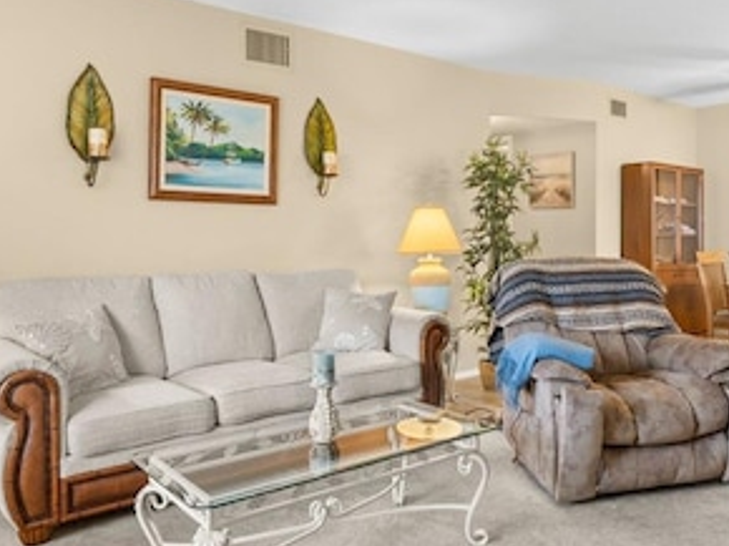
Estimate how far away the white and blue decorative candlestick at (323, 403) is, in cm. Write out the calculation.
Opposite edges: (323, 348), (323, 446)
Actual size ≈ 35.4 cm
Size in pixels = 446 − 348 = 98 px
Focal length ≈ 690 px
Distance = focal length × actual size / size in pixels = 690 × 35.4 / 98 = 249.2 cm
